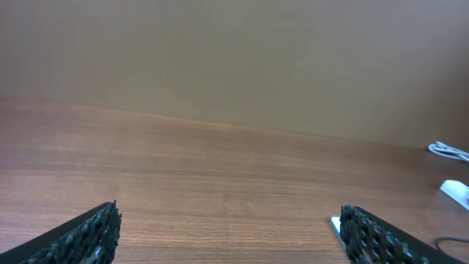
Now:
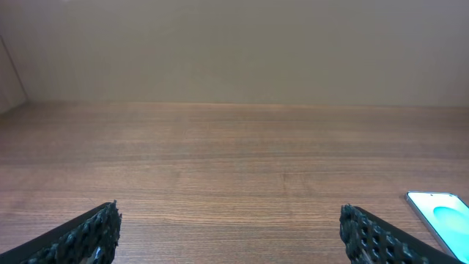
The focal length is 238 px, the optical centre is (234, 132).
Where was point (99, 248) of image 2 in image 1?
on the gripper
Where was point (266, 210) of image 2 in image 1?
[204, 230]
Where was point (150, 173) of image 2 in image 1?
[84, 185]
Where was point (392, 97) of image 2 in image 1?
[328, 128]
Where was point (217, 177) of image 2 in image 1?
[157, 193]
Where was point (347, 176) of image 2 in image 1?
[283, 199]
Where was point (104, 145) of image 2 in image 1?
[31, 150]
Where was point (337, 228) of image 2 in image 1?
[268, 249]
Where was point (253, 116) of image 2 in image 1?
[202, 133]
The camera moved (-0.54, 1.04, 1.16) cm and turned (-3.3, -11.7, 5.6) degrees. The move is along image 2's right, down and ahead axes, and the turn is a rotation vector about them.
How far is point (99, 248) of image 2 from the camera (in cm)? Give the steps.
Same point in image 1: it moves with the camera, so can't triangulate
Depth ≈ 8.2 cm
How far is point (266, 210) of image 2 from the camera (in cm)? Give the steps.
Same point in image 1: (204, 230)
Lens distortion: small
With the camera's turn undone = (204, 230) rotated by (3.3, 11.7, -5.6) degrees = (262, 214)
Shift in x = 262 - 266 = -4 px, too small to triangulate
Depth ≈ 32.1 cm
